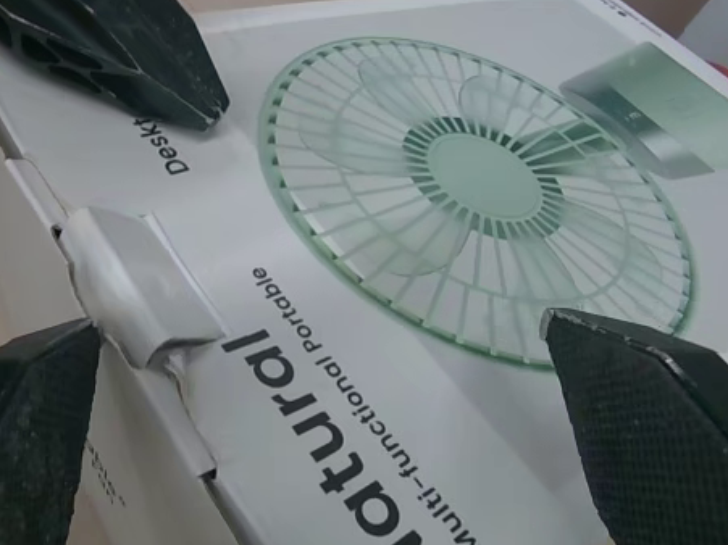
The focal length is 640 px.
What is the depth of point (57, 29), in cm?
12.8
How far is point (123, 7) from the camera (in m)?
0.130
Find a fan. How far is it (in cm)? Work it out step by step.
Position in the image: (470, 202)
Edges: (266, 100), (686, 310)
Apparent size = √((686 - 266)² + (310 - 100)²) = 470 px
Real size ≈ 11.2 cm
Depth = focal length · real size / apparent size = 640 · 11.2 / 470 = 15.3 cm
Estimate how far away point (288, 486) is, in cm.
9.8
